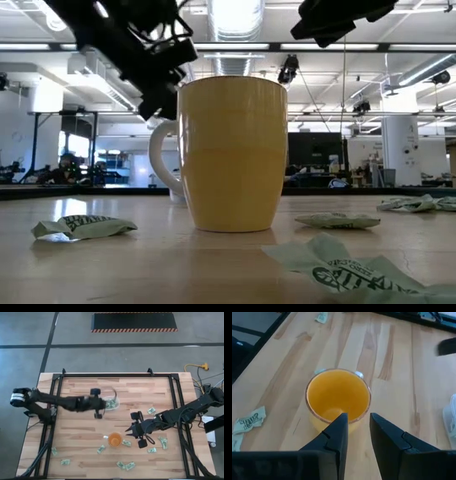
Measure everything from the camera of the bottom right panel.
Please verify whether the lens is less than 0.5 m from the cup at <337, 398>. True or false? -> True.
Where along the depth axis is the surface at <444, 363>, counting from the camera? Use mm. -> About 414 mm.
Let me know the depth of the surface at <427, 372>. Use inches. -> About 15.2 in.
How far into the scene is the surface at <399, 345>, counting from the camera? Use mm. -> About 430 mm.
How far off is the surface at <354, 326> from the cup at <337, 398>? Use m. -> About 0.288 m.
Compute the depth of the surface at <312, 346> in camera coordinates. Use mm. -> About 387 mm.
